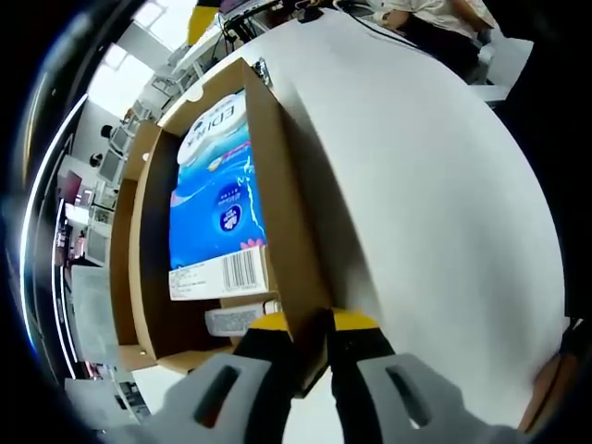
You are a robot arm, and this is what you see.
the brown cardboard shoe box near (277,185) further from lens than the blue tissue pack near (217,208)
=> No.
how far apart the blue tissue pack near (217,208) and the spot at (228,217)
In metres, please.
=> 0.016 m.
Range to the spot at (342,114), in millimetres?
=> 189 mm.
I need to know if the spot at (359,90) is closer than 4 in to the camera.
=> No.
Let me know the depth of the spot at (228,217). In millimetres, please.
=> 134 mm.
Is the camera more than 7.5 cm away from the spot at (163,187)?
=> Yes.
